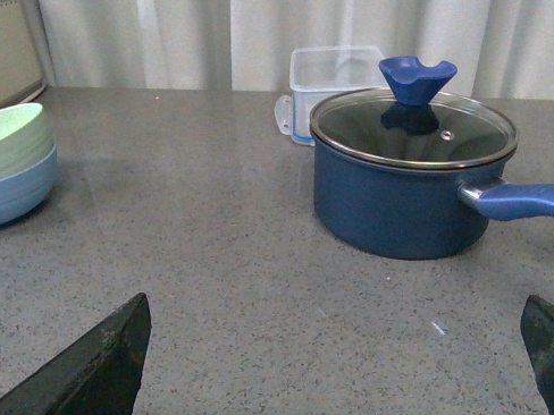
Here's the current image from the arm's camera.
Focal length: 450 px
What is the distance between point x=459, y=274 and point x=217, y=18, measured point to point (cm)?
57.0 centimetres
Is point x=243, y=325 more in the foreground than point x=217, y=18?
yes
depth from camera for point x=459, y=274
(in cm)
34.4 centimetres
Along the camera's viewing axis, how much farther is point x=91, y=278 than point x=417, y=412 (cm)?
10.4 centimetres
Estimate, in the real 3D scene, the distance from point x=91, y=278 to point x=208, y=319. (in cm)
10.6 centimetres
I want to know how far point x=119, y=177 is from the camera. (in cm)
49.5 centimetres
Is point x=208, y=319 less than 40 centimetres away from where the picture was taken?
yes
Straight-line distance, point x=119, y=177 to point x=243, y=325 (cm)?
26.6 centimetres
